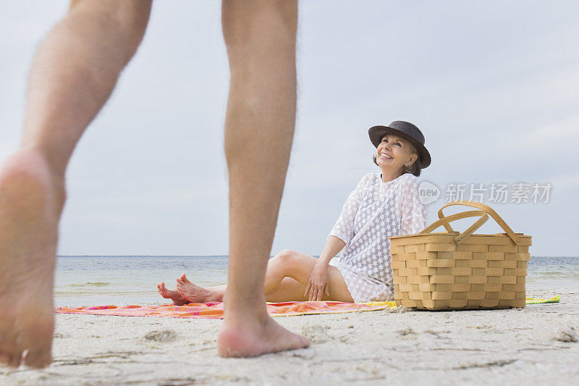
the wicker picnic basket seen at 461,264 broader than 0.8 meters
nope
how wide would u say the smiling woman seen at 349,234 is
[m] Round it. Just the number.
0.4
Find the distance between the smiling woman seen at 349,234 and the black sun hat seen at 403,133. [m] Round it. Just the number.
0.5
